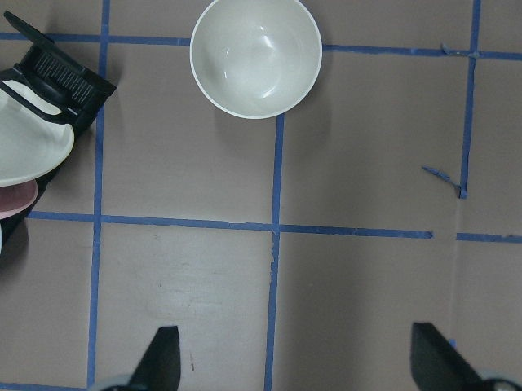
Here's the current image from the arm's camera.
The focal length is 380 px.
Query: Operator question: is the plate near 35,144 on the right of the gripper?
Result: Nope
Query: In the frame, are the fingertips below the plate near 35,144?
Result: Yep
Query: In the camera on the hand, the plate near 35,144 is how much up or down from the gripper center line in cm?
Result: 8.7 up
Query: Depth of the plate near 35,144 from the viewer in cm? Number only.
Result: 45.8
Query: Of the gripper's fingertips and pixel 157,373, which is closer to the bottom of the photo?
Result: Pixel 157,373
